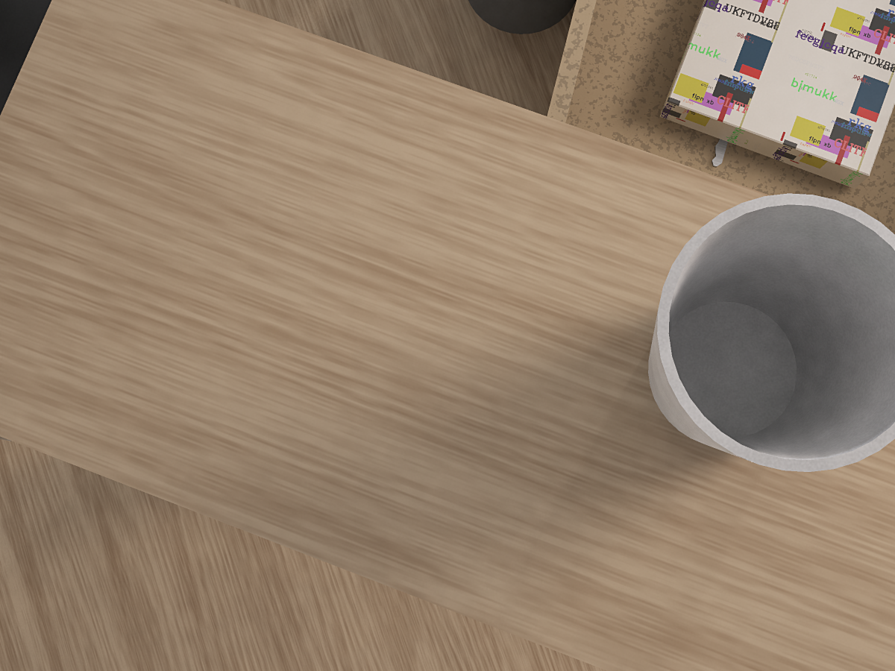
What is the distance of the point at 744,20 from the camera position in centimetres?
69.8

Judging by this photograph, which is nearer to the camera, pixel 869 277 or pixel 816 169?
pixel 869 277

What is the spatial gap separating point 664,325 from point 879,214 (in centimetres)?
46.3

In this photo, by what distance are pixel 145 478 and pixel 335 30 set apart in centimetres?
42.7

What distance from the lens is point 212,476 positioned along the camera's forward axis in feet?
1.266

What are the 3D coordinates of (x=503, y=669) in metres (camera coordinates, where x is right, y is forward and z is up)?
(0.033, 0.678, -0.193)

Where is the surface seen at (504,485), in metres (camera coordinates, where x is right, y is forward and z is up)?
(0.019, 0.384, -0.049)

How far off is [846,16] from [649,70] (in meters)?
0.119

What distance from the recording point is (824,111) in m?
0.689

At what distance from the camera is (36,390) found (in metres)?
0.391

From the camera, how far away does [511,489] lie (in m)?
0.384

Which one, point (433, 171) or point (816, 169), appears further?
point (816, 169)

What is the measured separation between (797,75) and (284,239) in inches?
16.27

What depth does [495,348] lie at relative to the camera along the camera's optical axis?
0.391m

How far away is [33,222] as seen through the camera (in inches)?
15.75

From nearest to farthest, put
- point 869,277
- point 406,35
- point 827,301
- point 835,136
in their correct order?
1. point 869,277
2. point 827,301
3. point 835,136
4. point 406,35

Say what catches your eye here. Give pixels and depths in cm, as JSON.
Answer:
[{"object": "cup", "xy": [781, 334], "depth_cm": 38.6}]

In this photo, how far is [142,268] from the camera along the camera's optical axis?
397mm
